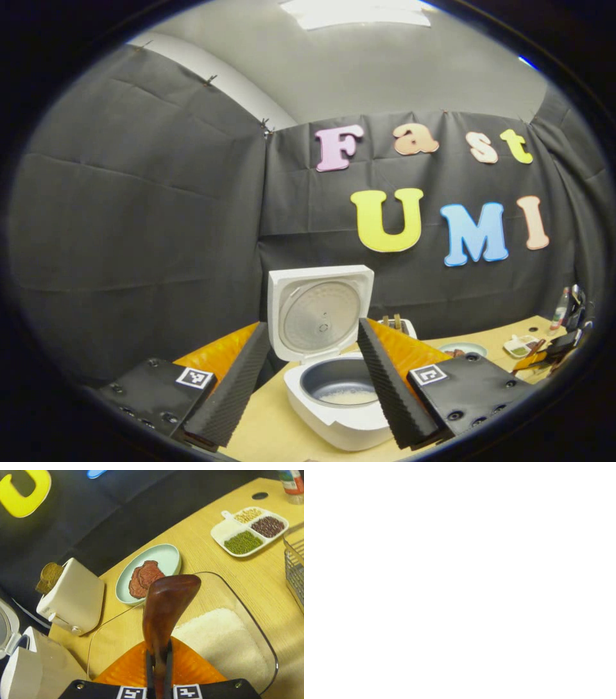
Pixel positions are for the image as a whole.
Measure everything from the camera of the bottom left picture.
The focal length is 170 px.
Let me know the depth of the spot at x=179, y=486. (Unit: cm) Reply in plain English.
48.1 centimeters or so.
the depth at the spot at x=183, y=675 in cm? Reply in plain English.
The spot at x=183, y=675 sits about 8.9 centimeters away.
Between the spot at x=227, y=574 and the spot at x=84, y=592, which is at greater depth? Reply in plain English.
The spot at x=84, y=592, it's more distant.
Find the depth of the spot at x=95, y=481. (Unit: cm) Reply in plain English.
Close to 46.1 centimeters.
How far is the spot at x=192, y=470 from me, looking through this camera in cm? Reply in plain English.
Maybe 44.0 centimeters.
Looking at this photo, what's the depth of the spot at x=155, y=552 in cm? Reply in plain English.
About 46.4 centimeters from the camera.
